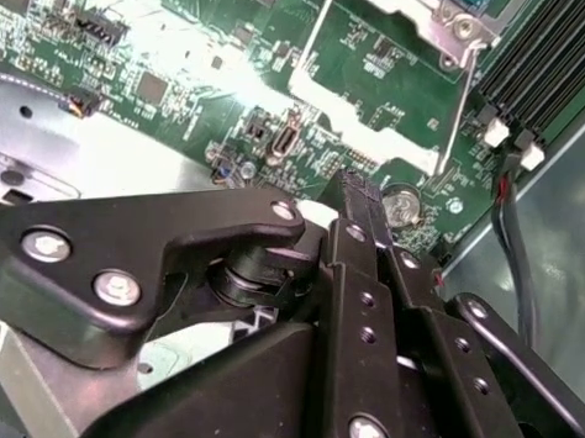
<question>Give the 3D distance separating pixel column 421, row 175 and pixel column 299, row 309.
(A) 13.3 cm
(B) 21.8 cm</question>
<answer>(A) 13.3 cm</answer>
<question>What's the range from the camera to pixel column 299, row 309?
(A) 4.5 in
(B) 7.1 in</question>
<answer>(A) 4.5 in</answer>
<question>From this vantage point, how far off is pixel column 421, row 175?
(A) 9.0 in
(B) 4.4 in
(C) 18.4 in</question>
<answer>(A) 9.0 in</answer>
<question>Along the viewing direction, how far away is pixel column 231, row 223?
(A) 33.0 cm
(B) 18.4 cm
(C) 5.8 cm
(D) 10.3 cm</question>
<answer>(D) 10.3 cm</answer>
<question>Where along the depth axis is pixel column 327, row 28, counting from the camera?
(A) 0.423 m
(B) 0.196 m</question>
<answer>(B) 0.196 m</answer>
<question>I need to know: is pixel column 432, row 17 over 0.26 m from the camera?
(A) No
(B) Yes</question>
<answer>(A) No</answer>
